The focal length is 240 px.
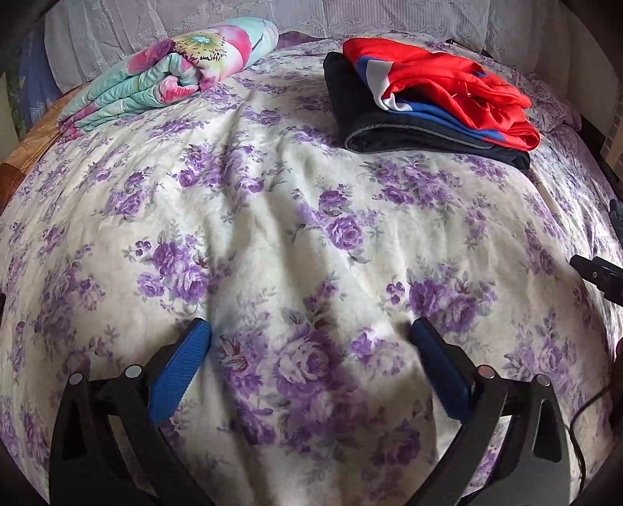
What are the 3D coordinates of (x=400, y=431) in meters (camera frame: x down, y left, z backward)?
(0.068, -0.036, -0.069)

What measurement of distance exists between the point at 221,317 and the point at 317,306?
0.147 ft

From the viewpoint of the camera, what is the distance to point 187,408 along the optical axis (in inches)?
3.05

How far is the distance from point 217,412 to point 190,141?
0.677ft

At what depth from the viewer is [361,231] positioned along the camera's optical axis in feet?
0.430

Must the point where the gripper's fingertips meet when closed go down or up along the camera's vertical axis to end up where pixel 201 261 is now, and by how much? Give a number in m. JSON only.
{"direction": "up", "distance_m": 0.032}

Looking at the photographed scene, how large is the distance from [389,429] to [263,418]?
5.0 centimetres

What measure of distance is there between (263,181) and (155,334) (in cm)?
11.4

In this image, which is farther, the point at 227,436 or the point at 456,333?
the point at 456,333

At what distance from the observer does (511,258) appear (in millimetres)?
116

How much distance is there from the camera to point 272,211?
0.450ft

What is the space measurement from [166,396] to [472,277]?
15.5 centimetres

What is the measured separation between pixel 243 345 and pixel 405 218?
11.5cm

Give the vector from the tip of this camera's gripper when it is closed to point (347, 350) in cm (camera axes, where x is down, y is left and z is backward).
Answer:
(0.4, -1.6, 3.8)

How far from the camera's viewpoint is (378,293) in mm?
112

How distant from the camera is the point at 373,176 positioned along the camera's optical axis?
0.534 ft

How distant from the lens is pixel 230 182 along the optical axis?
0.154m

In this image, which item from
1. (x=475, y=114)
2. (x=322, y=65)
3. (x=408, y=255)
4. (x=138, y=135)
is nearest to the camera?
(x=408, y=255)

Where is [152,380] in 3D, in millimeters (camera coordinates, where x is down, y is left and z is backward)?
(43, 54, -61)

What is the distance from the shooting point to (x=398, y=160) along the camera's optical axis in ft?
0.576

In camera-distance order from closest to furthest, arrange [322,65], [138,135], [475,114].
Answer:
[475,114] → [138,135] → [322,65]

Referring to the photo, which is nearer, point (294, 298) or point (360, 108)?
point (294, 298)

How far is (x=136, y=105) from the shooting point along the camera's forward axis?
0.249 meters

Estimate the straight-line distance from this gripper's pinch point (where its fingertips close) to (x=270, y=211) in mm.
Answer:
65

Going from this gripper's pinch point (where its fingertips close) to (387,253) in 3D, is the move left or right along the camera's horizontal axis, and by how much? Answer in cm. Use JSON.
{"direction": "right", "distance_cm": 4.2}

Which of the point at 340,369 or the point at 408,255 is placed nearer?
the point at 340,369

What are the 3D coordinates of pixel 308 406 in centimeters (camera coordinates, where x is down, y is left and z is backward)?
(6.0, 0.0, -8.2)
